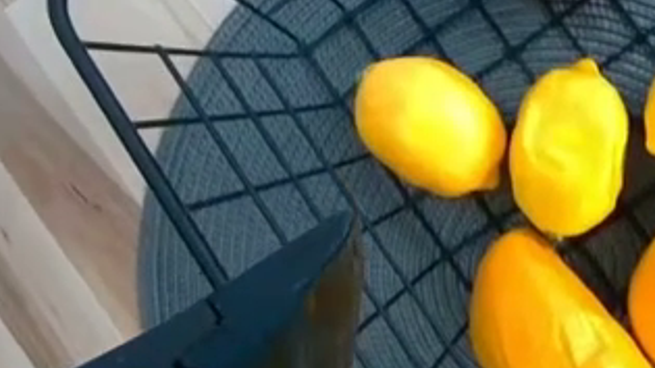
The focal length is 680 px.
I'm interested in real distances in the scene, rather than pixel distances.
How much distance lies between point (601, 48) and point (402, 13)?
9.3 centimetres

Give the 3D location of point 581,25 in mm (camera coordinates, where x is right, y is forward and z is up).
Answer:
(113, 282, 71)

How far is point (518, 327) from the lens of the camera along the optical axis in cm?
24.8

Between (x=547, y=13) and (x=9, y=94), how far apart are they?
263 mm

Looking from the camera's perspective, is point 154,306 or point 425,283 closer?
point 425,283

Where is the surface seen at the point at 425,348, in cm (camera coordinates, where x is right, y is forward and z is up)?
(4.5, 30.6, -7.3)

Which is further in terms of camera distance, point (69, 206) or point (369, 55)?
point (69, 206)

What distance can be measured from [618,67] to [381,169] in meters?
0.116

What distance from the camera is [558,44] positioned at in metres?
0.285

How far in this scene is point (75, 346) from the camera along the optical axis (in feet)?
1.163

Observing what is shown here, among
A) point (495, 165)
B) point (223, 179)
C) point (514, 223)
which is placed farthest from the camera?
point (223, 179)

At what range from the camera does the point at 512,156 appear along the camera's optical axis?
0.833 ft

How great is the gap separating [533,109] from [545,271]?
62 millimetres

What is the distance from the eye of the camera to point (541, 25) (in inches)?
11.31

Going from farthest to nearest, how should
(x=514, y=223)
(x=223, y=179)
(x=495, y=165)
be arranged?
1. (x=223, y=179)
2. (x=514, y=223)
3. (x=495, y=165)

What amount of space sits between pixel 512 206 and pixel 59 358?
226 millimetres

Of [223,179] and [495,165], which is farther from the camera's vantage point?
[223,179]

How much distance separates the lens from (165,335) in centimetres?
7.4

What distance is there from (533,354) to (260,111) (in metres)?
0.160

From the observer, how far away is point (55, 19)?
0.207 metres

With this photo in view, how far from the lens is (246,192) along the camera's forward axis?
316mm

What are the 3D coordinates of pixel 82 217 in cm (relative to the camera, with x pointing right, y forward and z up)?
(-11.3, 35.2, -1.4)

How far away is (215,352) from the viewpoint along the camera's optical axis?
6.8 cm
